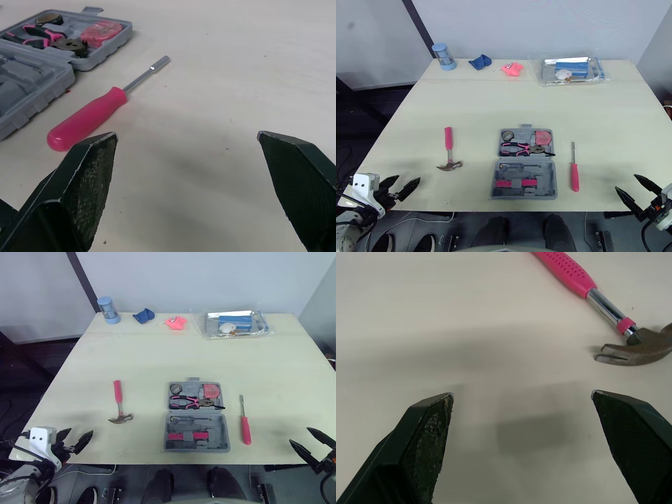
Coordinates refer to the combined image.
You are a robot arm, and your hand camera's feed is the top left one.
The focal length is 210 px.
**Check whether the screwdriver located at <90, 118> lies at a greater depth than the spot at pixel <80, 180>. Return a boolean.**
True

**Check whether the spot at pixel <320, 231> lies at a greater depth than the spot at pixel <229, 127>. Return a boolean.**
False

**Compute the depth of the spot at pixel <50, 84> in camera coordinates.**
~8.8 inches

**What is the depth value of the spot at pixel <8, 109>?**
~8.6 inches

